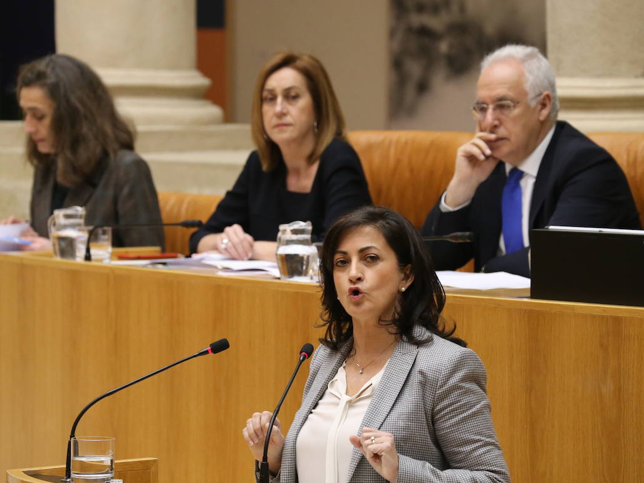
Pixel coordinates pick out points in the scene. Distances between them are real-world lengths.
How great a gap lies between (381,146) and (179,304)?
2.93 m

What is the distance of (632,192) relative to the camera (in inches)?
321

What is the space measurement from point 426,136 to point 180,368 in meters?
2.81

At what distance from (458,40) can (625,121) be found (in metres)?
6.39

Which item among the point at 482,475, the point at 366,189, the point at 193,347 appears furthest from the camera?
the point at 366,189

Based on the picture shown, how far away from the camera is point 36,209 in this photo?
9008mm

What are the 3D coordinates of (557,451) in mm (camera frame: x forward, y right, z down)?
(5400, 490, 436)

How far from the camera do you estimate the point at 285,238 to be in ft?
21.6

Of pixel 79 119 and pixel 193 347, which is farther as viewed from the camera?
pixel 79 119

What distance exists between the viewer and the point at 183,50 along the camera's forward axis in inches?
538

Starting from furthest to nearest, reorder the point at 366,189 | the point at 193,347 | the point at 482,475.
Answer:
the point at 366,189 > the point at 193,347 > the point at 482,475

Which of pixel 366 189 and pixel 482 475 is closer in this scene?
pixel 482 475

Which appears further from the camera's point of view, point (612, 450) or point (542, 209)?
point (542, 209)

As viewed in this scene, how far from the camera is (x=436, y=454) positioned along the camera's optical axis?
460cm

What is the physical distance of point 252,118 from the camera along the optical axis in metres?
8.19

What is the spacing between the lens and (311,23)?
60.1ft

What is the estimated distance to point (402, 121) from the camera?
17.4 m

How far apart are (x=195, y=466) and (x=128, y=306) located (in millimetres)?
531

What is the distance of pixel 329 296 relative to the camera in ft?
16.5

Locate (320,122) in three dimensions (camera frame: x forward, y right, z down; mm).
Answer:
(8253, -5, -378)

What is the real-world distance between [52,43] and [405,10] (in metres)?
4.86

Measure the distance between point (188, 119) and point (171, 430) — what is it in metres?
7.06

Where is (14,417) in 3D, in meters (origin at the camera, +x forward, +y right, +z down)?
(7.71, -0.91, 0.52)
